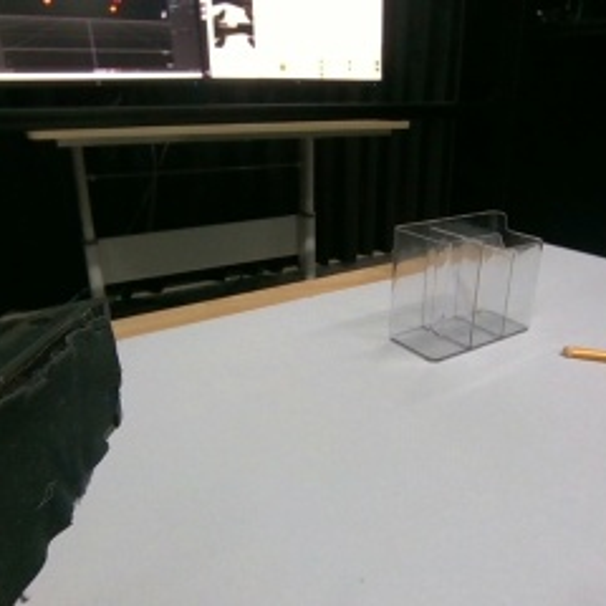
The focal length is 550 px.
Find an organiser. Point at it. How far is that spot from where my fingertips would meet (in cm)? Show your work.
Where the fingertips would meet: pixel (377, 340), depth ≈ 11.4 cm
Organiser: pixel (465, 284), depth ≈ 44.0 cm
Ahead = object depth − fingertip depth = 44.0 − 11.4 = 32.6 cm
Right of the fingertips ≈ 9.8 cm
Down from the fingertips ≈ -2.3 cm
Total distance = √(ahead² + right² + down²) = √(32.6² + 9.8² + (-2.3)²) = 34.1 cm
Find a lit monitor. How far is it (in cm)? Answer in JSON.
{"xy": [178, 39], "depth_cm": 157.1}
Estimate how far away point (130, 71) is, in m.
1.543
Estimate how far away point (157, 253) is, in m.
1.800
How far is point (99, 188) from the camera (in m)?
1.909
